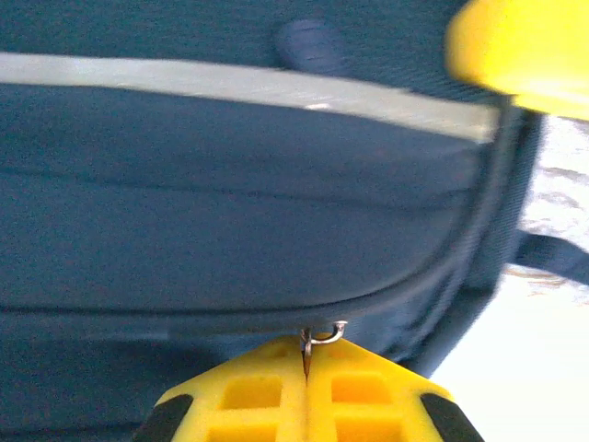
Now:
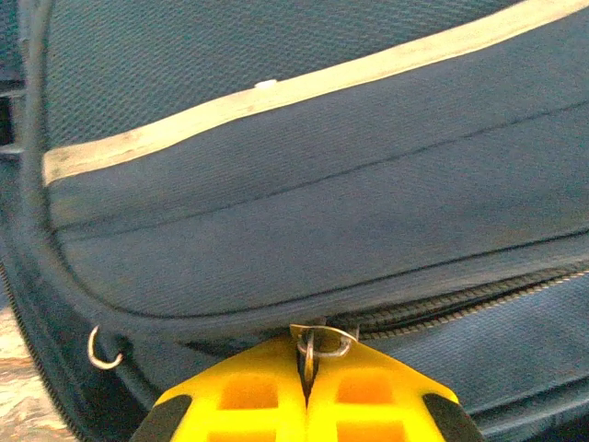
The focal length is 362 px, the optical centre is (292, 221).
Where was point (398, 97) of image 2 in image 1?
out of view
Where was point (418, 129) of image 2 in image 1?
out of view
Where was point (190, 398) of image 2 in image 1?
on the gripper
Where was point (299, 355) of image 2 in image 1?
on the gripper
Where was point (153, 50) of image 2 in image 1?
out of view
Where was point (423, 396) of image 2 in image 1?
on the gripper
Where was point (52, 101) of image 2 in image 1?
out of view
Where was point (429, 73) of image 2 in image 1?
out of view
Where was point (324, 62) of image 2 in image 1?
out of view
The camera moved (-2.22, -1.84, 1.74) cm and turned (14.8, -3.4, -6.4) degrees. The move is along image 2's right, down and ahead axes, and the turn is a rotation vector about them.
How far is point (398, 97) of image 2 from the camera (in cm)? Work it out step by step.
Match in image 1: out of view, so can't triangulate
Estimated depth ≈ 7.5 cm
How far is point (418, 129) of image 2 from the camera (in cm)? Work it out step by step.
Match in image 1: out of view, so can't triangulate
Estimated depth ≈ 7.5 cm
